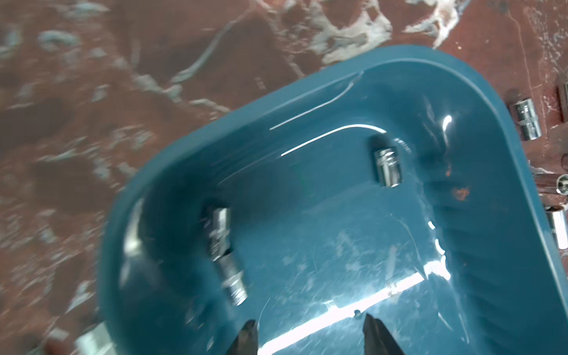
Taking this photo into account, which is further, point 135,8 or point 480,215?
point 135,8

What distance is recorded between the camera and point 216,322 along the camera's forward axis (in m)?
0.145

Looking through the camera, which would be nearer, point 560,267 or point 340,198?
point 560,267

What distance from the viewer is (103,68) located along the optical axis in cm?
15.2

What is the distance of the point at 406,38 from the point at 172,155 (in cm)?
15.2

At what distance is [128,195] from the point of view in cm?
9.1

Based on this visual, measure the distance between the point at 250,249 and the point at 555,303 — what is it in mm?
151

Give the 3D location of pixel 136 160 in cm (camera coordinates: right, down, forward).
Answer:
(-8.0, -0.9, 15.5)

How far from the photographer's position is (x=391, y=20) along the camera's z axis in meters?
0.158

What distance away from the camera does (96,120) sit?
0.503 ft

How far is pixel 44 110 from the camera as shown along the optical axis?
0.152 metres

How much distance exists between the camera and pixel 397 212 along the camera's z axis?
16.1 centimetres

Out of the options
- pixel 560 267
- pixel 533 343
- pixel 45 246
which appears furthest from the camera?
pixel 45 246

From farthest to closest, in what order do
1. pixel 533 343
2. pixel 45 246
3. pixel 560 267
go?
pixel 45 246
pixel 533 343
pixel 560 267

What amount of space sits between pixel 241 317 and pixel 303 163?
0.092m

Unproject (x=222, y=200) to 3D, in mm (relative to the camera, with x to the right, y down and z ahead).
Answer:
(-34, 13, 156)

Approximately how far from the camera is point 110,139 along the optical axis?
0.505ft

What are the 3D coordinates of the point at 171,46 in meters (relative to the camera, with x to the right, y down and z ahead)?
(-0.061, -0.067, 0.153)

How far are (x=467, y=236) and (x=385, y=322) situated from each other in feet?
0.237

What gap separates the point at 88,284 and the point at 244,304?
0.280ft

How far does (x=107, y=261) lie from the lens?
9.2 cm

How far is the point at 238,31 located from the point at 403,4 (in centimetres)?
10.2
